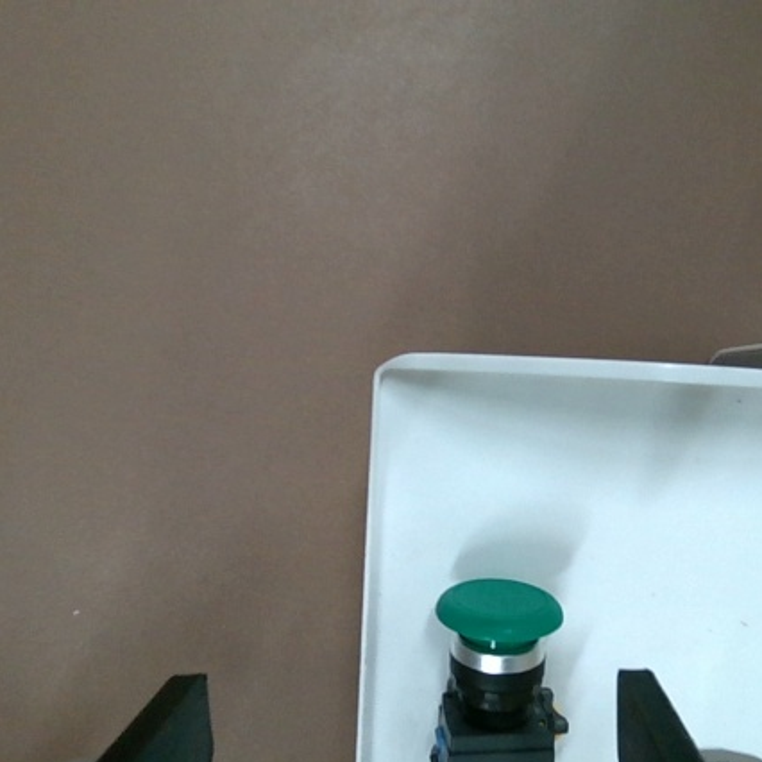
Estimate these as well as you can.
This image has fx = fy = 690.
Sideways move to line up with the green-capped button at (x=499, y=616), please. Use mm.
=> Probably 25 mm to the right.
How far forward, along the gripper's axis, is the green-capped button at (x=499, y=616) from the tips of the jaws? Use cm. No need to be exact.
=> Still 6 cm.
